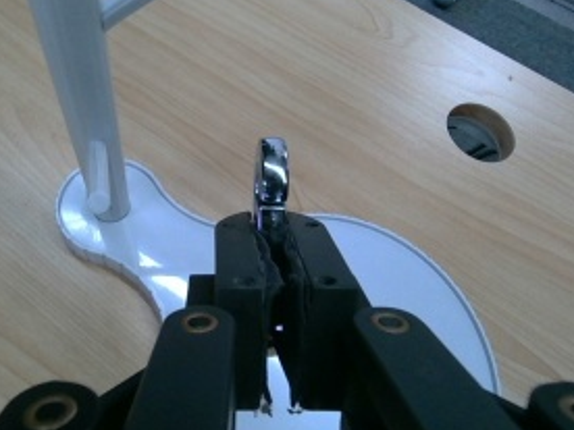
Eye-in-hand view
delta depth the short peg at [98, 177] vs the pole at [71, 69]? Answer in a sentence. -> How much farther the short peg at [98, 177] is than the pole at [71, 69] from the camera: 51 millimetres.
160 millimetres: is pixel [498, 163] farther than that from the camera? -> Yes.
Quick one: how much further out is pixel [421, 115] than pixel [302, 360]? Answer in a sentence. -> Pixel [421, 115] is farther from the camera than pixel [302, 360] by 249 millimetres.
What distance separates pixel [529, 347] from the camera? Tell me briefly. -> In camera coordinates, pixel [529, 347] has a depth of 272 millimetres.
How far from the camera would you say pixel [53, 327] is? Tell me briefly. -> Pixel [53, 327] sits 212 millimetres from the camera.
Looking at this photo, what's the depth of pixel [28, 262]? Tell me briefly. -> The depth at pixel [28, 262] is 222 millimetres.
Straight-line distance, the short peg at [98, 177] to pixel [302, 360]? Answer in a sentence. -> The distance of the short peg at [98, 177] from pixel [302, 360] is about 139 millimetres.
